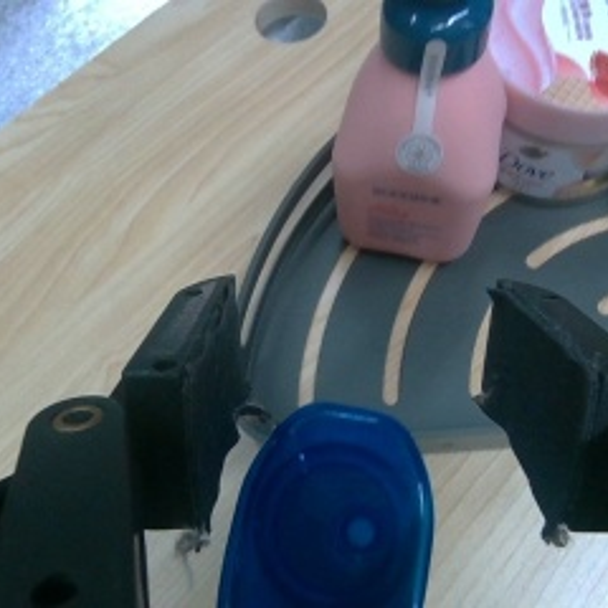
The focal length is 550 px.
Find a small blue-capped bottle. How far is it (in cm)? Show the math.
Pixel: (328, 515)
Endpoints: (236, 505), (431, 505)
Span in pixels = 431 - 236 = 195 px
True span ≈ 3.1 cm
Distance = focal length · true span / span in pixels = 550 · 3.1 / 195 = 8.7 cm
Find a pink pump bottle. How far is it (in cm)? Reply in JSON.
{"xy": [416, 153], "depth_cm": 21.0}
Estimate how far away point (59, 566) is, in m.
0.05
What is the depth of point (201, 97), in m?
0.35
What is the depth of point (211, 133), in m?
0.34
